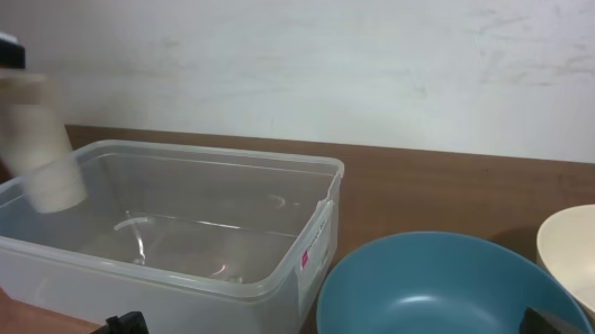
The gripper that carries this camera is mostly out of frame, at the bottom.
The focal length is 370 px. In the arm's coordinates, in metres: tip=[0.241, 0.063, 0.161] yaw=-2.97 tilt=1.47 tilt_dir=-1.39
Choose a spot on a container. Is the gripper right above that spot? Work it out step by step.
Container: at (195, 240)
Spot straight below the gripper: below the image
Gap right in the image ≈ -0.161 m
Gap up in the image ≈ 0.276 m
Image right, in the arm's axes = (cos(yaw), sin(yaw)) = (cos(-2.97), sin(-2.97)) = (-0.985, -0.171)
Image up, in the arm's axes = (-sin(yaw), cos(yaw)) = (0.171, -0.985)
Move = gap right × image right + gap up × image up = -0.161 × (-0.985, -0.171) + 0.276 × (0.171, -0.985) = (0.206, -0.244) m
New position = tip + move = (0.241, 0.063) + (0.206, -0.244) = (0.447, -0.181) m
Length of the move = √(0.206² + (-0.244)²) = 0.319 m
Lined up (within 0.02 m)? 0.319 ≥ 0.02, so no
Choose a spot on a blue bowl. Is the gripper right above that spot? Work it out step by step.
Blue bowl: at (430, 294)
Spot straight below the gripper: below the image
Gap right in the image ≈ 0.081 m
Gap up in the image ≈ 0.165 m
Image right, in the arm's axes = (cos(yaw), sin(yaw)) = (cos(-2.97), sin(-2.97)) = (-0.985, -0.171)
Image up, in the arm's axes = (-sin(yaw), cos(yaw)) = (0.171, -0.985)
Move = gap right × image right + gap up × image up = 0.081 × (-0.985, -0.171) + 0.165 × (0.171, -0.985) = (-0.052, -0.176) m
New position = tip + move = (0.241, 0.063) + (-0.052, -0.176) = (0.189, -0.113) m
Length of the move = √((-0.052)² + (-0.176)²) = 0.184 m
Lined up (within 0.02 m)? 0.184 ≥ 0.02, so no
